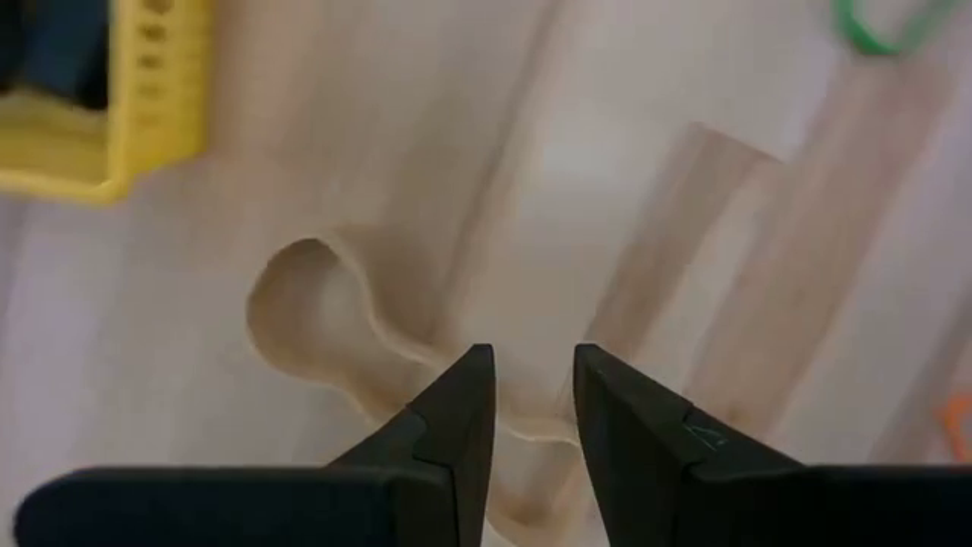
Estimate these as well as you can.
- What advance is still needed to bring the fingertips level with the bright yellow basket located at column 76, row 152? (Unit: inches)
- 1.5 inches.
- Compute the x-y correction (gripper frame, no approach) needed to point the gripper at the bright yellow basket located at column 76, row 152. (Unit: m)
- The gripper should go 0.121 meters left and 0.042 meters up.
